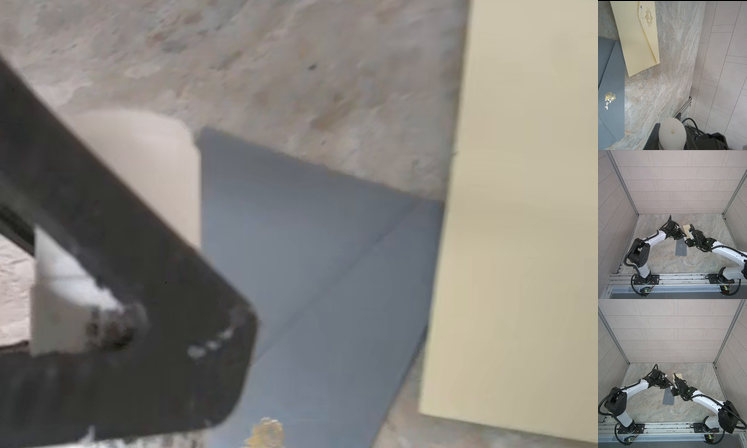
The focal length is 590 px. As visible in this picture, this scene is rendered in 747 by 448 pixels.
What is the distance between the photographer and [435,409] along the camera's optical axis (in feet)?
0.710

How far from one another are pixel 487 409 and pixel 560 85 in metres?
0.106

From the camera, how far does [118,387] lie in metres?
0.063

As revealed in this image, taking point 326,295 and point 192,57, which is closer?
point 326,295

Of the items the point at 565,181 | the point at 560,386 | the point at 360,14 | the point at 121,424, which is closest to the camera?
the point at 121,424

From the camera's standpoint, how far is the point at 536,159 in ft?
0.793

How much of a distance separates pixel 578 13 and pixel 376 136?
0.070m

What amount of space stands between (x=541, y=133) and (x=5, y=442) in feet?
0.728

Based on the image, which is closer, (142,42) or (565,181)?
(565,181)

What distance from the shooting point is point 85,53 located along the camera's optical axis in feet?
0.954

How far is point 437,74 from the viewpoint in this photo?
261 millimetres

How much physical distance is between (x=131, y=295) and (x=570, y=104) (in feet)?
0.694

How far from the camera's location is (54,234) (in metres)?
0.063

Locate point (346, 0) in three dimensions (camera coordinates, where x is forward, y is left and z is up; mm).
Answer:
(278, -13, 82)

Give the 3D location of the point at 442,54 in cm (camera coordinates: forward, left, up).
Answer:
(26.4, -4.6, 5.6)

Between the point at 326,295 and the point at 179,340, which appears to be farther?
the point at 326,295

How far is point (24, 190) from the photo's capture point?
0.060 meters

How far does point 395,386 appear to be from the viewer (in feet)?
0.728

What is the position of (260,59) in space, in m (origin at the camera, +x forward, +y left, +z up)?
(0.275, 0.021, 0.064)

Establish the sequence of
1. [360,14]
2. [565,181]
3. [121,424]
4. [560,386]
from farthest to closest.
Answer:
1. [360,14]
2. [565,181]
3. [560,386]
4. [121,424]

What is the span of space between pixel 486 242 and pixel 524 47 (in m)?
0.067

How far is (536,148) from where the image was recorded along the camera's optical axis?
243 mm

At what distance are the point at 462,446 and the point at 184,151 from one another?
169mm
